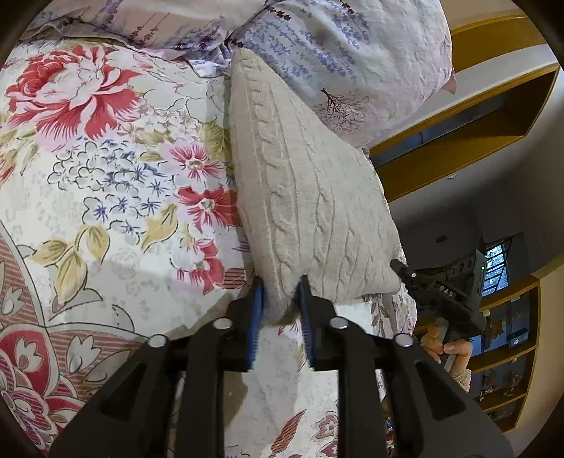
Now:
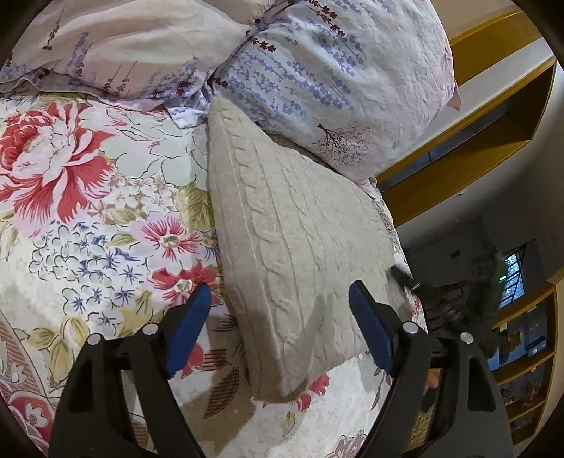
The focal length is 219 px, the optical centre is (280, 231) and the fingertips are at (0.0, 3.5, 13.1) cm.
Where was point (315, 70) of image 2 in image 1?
[324, 41]
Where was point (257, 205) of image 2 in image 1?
[267, 136]
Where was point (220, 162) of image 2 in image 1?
[237, 102]
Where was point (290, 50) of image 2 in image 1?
[304, 21]
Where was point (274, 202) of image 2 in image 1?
[284, 135]
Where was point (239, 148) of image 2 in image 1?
[256, 90]
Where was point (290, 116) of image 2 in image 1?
[298, 79]
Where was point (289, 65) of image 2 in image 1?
[302, 33]
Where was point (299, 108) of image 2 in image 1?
[307, 72]
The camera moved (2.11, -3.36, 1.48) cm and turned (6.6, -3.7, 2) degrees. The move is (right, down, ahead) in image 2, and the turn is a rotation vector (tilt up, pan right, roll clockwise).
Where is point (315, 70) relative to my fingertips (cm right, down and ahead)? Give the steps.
Match in image 1: (324, 41)
Lens distortion: too large to triangulate
Depth ≈ 20.8 cm
Right of the camera ≈ 4.1 cm
Down from the camera ≈ -19.3 cm
Offset = (right, down, depth) − fingertips = (4.1, -19.3, 20.8) − (0.0, 3.5, 13.1) = (4.1, -22.8, 7.7) cm
Between the fingers? no
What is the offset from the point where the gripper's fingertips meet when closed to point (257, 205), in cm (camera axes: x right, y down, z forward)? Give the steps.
Match in image 1: (267, 136)
Lens distortion: too large to triangulate
Depth ≈ 13.2 cm
Right of the camera = (x − centre x) × depth ÷ focal length = (257 − 280) × 13.2 ÷ 219 = -1.4 cm
Down from the camera = (y − centre y) × depth ÷ focal length = (205 − 231) × 13.2 ÷ 219 = -1.6 cm
Offset = (right, down, depth) − fingertips = (-1.4, -1.6, 13.2) − (0.0, 3.5, 13.1) = (-1.4, -5.1, 0.1) cm
Between the fingers? no
